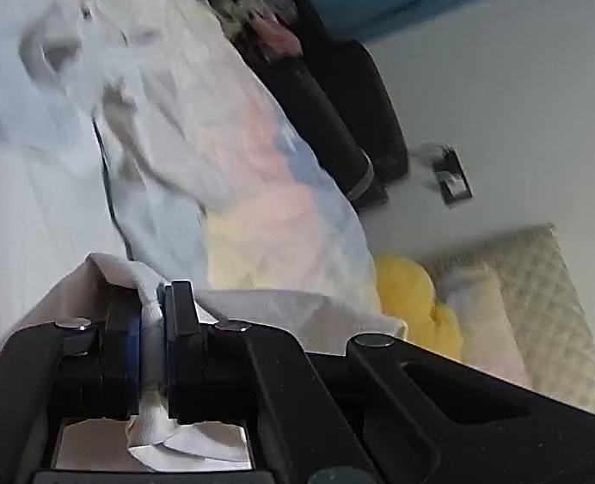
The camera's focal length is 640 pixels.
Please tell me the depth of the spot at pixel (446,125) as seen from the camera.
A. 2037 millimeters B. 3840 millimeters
A
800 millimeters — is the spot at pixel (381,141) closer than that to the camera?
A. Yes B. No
B
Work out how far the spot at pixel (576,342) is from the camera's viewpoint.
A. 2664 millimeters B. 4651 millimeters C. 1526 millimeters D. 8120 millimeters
C
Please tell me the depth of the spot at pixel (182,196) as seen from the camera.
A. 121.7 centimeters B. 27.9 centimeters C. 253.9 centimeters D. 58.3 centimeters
D
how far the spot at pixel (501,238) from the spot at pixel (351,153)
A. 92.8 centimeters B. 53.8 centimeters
B
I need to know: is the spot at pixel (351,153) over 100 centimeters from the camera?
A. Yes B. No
A
